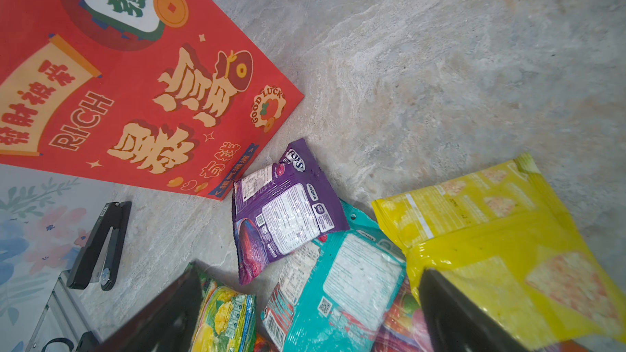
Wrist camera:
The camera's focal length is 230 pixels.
Which way does the teal packet at (341, 277) slide in the picture if it's pulled toward the yellow plastic packet at (487, 226), right or left?
1. left 2. right

2

Does a push to the right in the image carry the teal packet at (341, 277) toward or away from the yellow plastic packet at (487, 226)?
1. away from 2. toward

2

